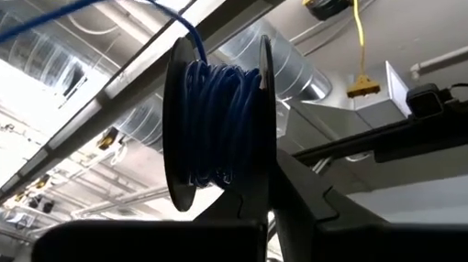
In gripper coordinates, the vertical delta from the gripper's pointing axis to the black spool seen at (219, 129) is 11 millimetres up.
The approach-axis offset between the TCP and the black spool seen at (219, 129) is 7 millimetres.
